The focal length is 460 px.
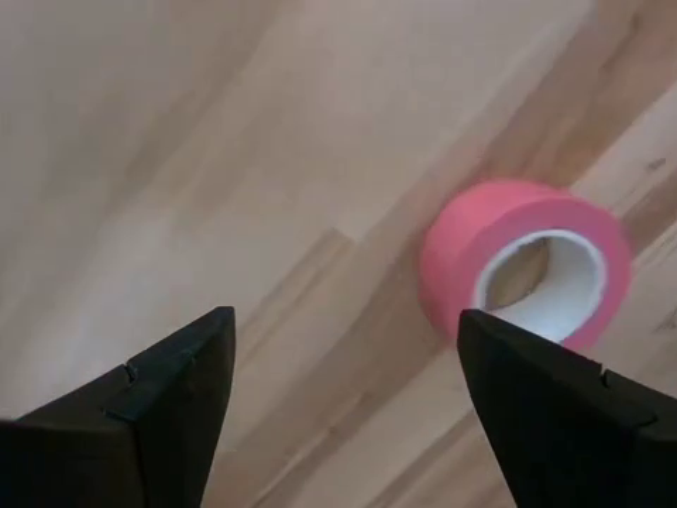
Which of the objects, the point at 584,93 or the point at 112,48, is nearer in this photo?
the point at 112,48

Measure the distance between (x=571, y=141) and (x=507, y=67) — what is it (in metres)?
0.04

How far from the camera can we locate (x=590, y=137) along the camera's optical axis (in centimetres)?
16.0

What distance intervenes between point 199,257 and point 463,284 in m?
0.08

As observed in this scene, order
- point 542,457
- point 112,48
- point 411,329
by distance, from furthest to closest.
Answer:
point 411,329, point 112,48, point 542,457

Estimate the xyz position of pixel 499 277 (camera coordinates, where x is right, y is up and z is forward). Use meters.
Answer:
(0.060, -0.009, 0.174)

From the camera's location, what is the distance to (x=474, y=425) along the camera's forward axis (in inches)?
7.87

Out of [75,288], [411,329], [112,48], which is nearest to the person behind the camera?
[112,48]

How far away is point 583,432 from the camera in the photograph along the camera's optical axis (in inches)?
2.67

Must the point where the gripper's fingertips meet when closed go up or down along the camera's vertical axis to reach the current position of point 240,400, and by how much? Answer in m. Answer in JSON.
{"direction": "down", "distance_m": 0.036}

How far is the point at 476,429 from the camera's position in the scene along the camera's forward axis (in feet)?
0.66

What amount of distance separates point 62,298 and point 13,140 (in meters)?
0.05

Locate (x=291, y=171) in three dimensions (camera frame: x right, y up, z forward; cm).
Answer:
(-1.5, 2.6, 14.4)

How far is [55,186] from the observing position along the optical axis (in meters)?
0.13

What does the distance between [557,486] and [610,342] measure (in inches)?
5.75

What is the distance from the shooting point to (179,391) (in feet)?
0.23

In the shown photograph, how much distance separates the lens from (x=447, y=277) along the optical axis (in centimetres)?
14.4

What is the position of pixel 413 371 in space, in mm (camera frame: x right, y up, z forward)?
(30, -47, 183)

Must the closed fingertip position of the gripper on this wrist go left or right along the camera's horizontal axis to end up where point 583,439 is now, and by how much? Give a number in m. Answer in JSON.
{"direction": "right", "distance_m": 0.033}

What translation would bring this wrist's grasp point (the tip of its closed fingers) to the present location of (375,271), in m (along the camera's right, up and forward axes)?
(0.010, 0.014, 0.053)

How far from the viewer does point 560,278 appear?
16.6 cm

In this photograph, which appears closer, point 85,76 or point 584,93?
point 85,76

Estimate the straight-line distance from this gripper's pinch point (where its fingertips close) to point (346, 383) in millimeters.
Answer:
75

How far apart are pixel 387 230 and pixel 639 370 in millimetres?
138

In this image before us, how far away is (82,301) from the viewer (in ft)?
0.48

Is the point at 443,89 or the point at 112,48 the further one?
the point at 443,89

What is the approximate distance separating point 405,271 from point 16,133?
0.424 ft
